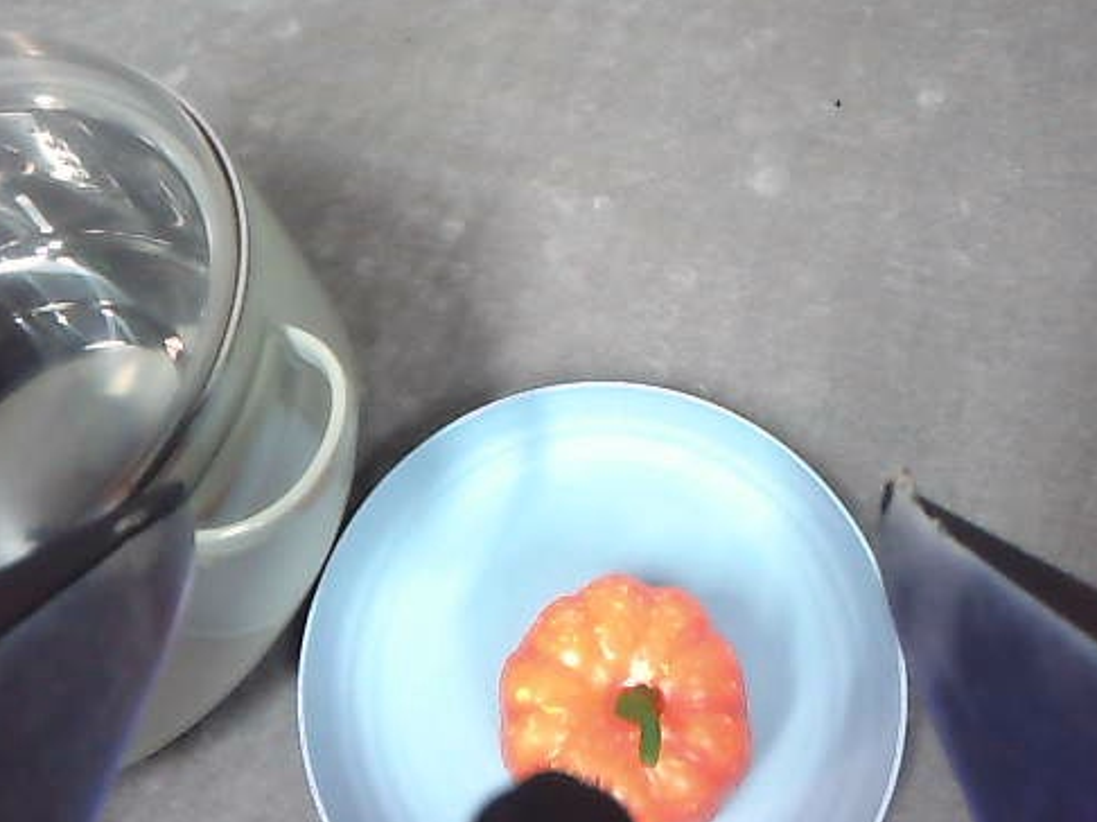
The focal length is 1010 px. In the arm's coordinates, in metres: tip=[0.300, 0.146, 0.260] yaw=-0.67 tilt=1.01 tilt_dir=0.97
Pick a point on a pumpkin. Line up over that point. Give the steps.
Pumpkin: pixel (621, 705)
Where the gripper would land: (601, 802)
Gap right in the image ≈ 0.006 m
Gap up in the image ≈ 0.024 m
Image right, in the arm's axes = (cos(yaw), sin(yaw)) = (cos(-0.67), sin(-0.67)) = (0.784, -0.621)
Image up, in the arm's axes = (-sin(yaw), cos(yaw)) = (0.621, 0.784)
Move = gap right × image right + gap up × image up = 0.006 × (0.784, -0.621) + 0.024 × (0.621, 0.784) = (0.020, 0.015) m
Goal = tip + move = (0.300, 0.146) + (0.020, 0.015) = (0.320, 0.161) m
Distance to move = √(0.020² + 0.015²) = 0.025 m
Lined up before the move (within 0.02 m)? 0.025 ≥ 0.02, so no
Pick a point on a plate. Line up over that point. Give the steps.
Plate: pixel (452, 610)
Where the gripper would land: (601, 802)
Gap right in the image ≈ -0.055 m
Gap up in the image ≈ 0.073 m
Image right, in the arm's axes = (cos(yaw), sin(yaw)) = (cos(-0.67), sin(-0.67)) = (0.784, -0.621)
Image up, in the arm's axes = (-sin(yaw), cos(yaw)) = (0.621, 0.784)
Move = gap right × image right + gap up × image up = -0.055 × (0.784, -0.621) + 0.073 × (0.621, 0.784) = (0.002, 0.091) m
Goal = tip + move = (0.300, 0.146) + (0.002, 0.091) = (0.302, 0.237) m
Distance to move = √(0.002² + 0.091²) = 0.091 m
Lined up before the move (within 0.02 m)? 0.091 ≥ 0.02, so no
